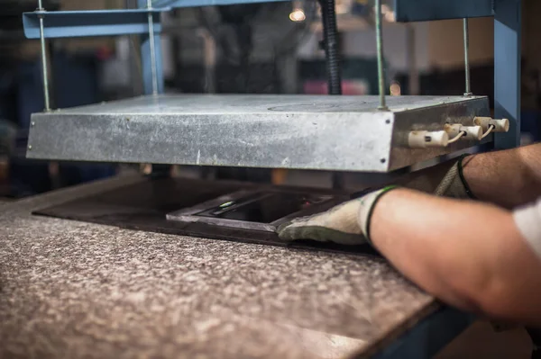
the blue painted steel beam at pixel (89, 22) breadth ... 0.05 metres.
